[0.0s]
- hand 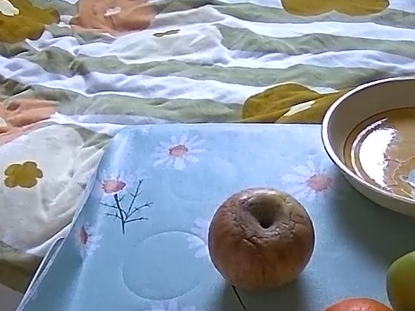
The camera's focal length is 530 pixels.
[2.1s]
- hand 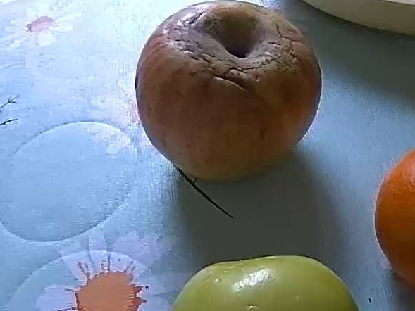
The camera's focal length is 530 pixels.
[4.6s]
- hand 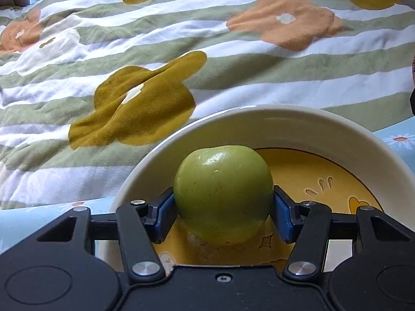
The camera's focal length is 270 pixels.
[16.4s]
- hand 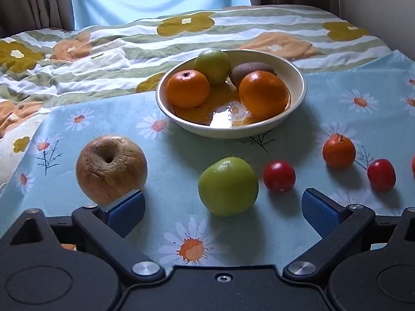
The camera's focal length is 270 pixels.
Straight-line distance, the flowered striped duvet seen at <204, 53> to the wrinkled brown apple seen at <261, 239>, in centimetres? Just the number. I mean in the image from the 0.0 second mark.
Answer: 84.0
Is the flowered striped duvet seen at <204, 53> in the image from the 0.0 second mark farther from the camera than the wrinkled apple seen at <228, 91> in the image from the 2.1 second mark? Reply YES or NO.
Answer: YES
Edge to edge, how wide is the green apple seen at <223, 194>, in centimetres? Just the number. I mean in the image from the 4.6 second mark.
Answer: 5.0
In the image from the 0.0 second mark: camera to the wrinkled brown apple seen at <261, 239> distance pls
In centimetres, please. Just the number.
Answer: 33.9
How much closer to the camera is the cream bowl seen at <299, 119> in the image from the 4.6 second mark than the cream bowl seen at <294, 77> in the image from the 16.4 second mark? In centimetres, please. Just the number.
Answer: 18.7
